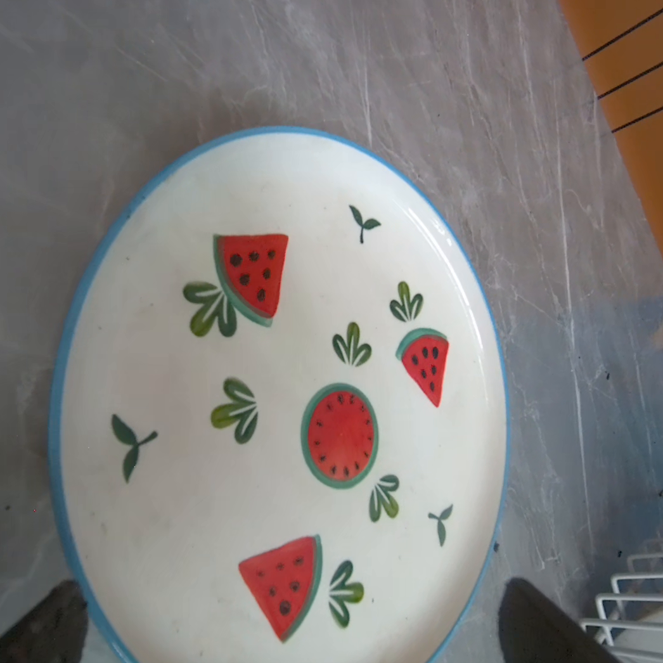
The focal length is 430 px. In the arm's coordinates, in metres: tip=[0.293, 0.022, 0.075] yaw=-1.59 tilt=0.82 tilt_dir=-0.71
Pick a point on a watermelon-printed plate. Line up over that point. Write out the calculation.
Watermelon-printed plate: at (275, 423)
Spot straight below the gripper: (197, 549)
Gap right in the image ≈ 0.029 m
Gap up in the image ≈ 0.038 m
Image right, in the arm's axes = (cos(yaw), sin(yaw)) = (cos(-1.59), sin(-1.59)) = (-0.019, -1.000)
Image up, in the arm's axes = (-sin(yaw), cos(yaw)) = (1.000, -0.019)
Move = gap right * image right + gap up * image up = 0.029 * (-0.019, -1.000) + 0.038 * (1.000, -0.019) = (0.037, -0.030) m
Goal = tip + move = (0.293, 0.022) + (0.037, -0.030) = (0.330, -0.008) m
Length of the move = sqrt(0.037^2 + (-0.030)^2) = 0.048 m
Lined up already (within 0.02 m)? 0.048 >= 0.02, so no
